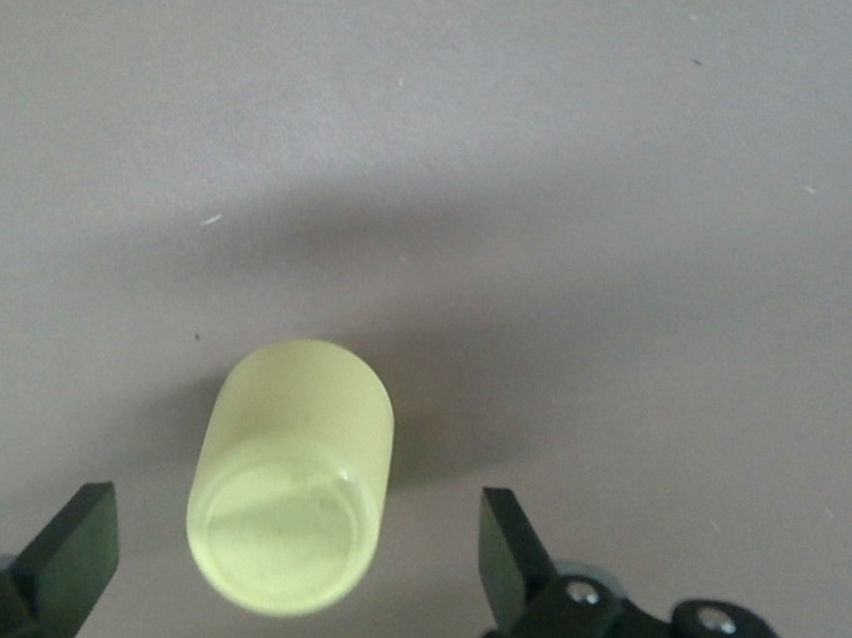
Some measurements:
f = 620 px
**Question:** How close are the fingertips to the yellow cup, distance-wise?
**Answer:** 0.9 cm

